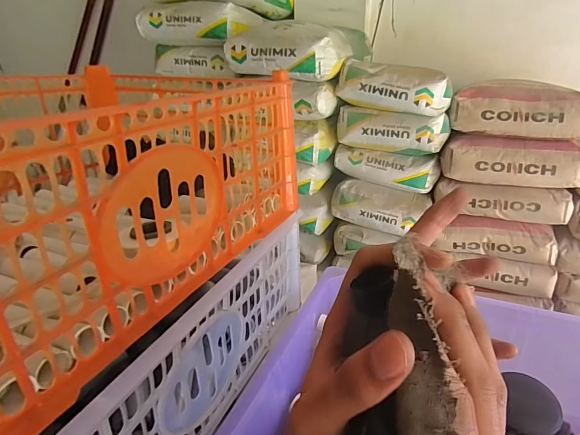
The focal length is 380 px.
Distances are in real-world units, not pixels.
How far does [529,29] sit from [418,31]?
17.36 inches

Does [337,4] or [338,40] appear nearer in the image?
[338,40]

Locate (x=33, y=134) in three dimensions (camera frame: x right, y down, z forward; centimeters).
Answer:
(-11.1, -3.6, 18.7)

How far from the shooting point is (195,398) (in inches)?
13.29

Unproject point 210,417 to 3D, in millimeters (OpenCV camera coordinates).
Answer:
(-72, 189, 365)

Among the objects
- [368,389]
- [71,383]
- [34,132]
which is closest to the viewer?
[368,389]

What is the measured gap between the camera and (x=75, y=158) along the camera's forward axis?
207 mm

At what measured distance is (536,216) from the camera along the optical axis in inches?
42.79

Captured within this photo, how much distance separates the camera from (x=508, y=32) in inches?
58.21

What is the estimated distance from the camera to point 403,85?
112.6cm

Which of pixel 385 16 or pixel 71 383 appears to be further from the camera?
pixel 385 16

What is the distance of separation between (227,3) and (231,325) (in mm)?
1259

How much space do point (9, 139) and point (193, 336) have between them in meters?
0.197

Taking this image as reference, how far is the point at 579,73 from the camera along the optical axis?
1.436 metres

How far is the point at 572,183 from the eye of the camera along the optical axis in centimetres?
102.5

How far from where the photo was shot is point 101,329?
0.242 meters

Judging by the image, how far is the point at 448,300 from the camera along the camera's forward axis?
16.3 centimetres

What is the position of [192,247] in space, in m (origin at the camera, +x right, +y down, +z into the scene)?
(-0.074, 0.024, 0.309)

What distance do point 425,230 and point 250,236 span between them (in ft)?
0.680

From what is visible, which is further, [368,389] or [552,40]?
[552,40]

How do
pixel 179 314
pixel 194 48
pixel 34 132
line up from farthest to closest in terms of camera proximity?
pixel 194 48 → pixel 179 314 → pixel 34 132

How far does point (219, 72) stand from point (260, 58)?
24.6cm

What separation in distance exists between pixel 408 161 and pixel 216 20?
785 mm
